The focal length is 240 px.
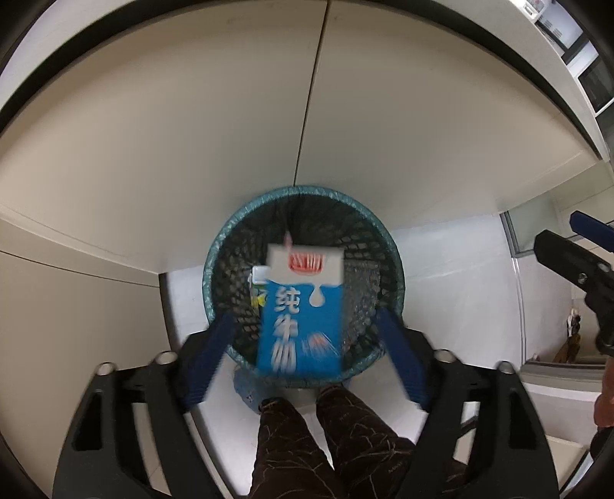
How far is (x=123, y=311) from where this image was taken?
420 mm

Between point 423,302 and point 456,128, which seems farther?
point 423,302

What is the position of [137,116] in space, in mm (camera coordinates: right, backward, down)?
(-97, -95, -79)

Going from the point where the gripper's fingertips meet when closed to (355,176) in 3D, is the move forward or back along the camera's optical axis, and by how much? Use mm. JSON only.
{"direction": "forward", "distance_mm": 97}

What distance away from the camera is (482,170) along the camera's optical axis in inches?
9.03

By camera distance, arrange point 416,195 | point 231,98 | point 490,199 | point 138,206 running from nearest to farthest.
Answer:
point 231,98 < point 138,206 < point 416,195 < point 490,199

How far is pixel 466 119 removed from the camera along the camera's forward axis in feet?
0.45

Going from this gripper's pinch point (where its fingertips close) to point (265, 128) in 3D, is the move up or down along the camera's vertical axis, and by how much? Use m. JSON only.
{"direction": "up", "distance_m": 0.117}

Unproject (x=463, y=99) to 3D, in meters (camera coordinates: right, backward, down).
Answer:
(0.117, -0.117, -0.112)

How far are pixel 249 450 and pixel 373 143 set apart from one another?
89.7 centimetres

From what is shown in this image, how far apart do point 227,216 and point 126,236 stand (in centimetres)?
14.5

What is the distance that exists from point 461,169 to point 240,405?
83.1cm

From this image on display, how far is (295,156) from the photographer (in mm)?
179

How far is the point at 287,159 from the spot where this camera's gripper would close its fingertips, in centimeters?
12.2

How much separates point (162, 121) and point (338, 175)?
0.16 metres

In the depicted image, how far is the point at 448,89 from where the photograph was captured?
10.9 centimetres

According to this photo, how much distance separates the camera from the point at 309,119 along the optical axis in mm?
138

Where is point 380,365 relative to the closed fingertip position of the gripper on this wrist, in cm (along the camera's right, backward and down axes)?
(27.4, -62.0, 37.3)

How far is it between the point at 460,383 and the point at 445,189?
30.2 cm

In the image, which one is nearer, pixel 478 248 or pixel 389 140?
pixel 389 140

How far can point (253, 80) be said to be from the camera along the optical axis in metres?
0.10

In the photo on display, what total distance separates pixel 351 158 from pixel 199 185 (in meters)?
0.14

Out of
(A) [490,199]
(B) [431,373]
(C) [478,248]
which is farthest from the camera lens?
(C) [478,248]

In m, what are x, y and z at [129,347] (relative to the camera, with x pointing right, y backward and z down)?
(-0.407, -0.408, 0.223)

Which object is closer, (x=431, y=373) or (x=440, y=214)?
(x=431, y=373)

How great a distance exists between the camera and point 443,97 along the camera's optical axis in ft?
0.39

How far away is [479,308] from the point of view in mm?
774
